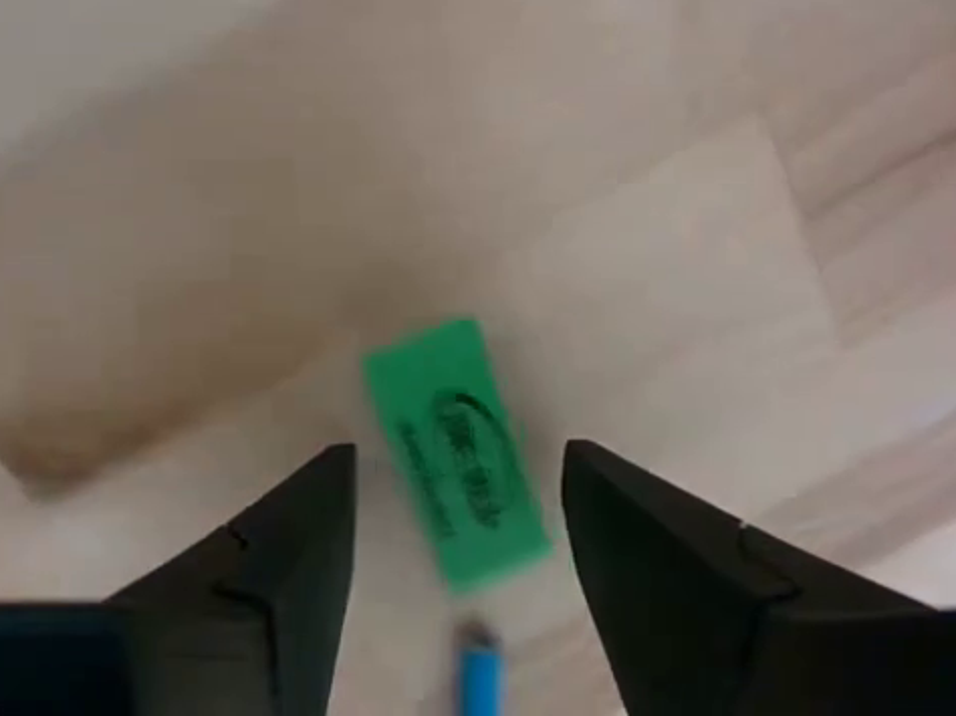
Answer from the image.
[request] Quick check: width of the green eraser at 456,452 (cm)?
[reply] 2.0 cm
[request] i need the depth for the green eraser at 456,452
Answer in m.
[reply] 0.109 m
